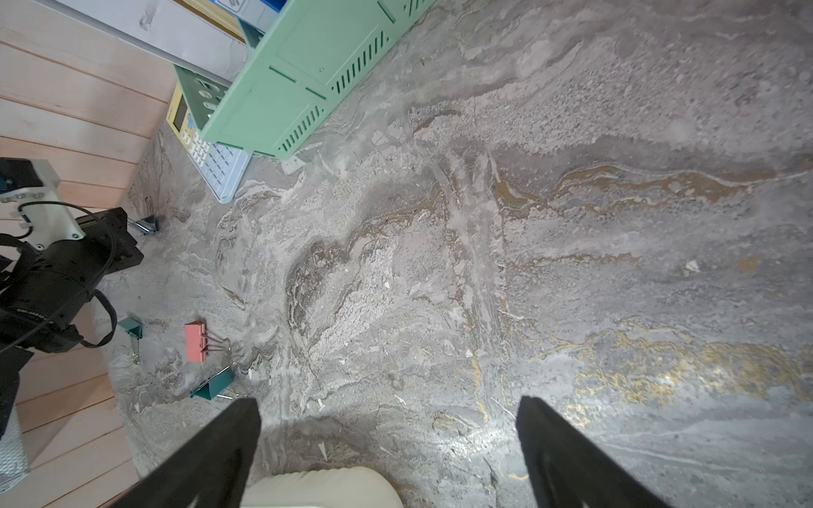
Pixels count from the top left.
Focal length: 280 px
Q1. fingers -> the mint-green file holder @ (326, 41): lateral, vertical, depth? (Unit: millimetres)
A1. 48 millimetres to the left, 123 millimetres up, 185 millimetres forward.

